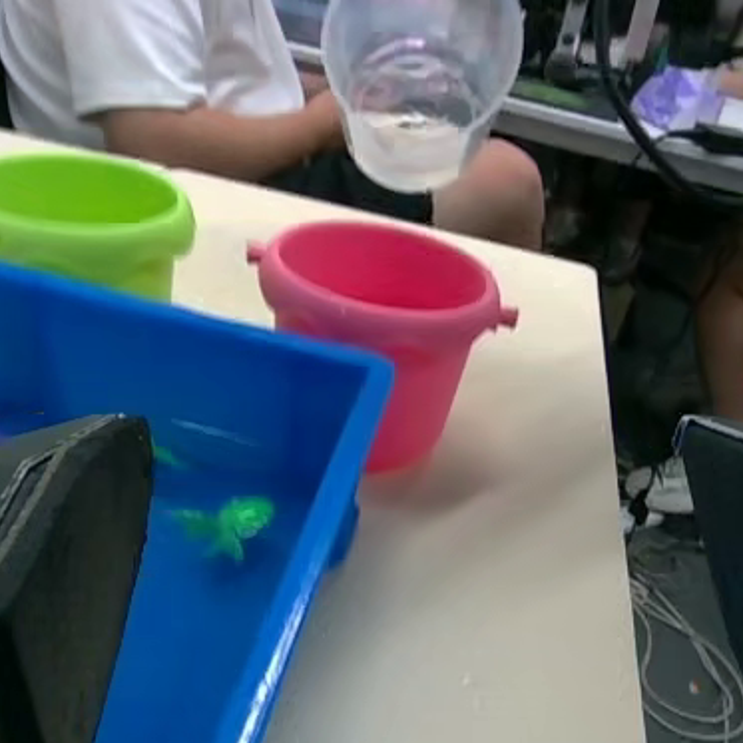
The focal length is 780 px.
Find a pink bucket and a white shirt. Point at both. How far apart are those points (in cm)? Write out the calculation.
Pink bucket: at (343, 267), depth ~ 39.2 cm
White shirt: at (80, 58), depth ~ 82.8 cm
Gap across the image ~ 45.2 cm
Depth gap = 82.8 - 39.2 = 43.6 cm
Total distance = sqrt(gap across the image**2 + depth gap**2) = sqrt(45.2**2 + 43.6**2) = 62.8 cm
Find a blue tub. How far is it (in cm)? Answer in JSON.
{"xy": [263, 413], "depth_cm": 32.0}
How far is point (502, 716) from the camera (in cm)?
27.6
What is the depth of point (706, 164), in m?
1.082
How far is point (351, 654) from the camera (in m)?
0.285
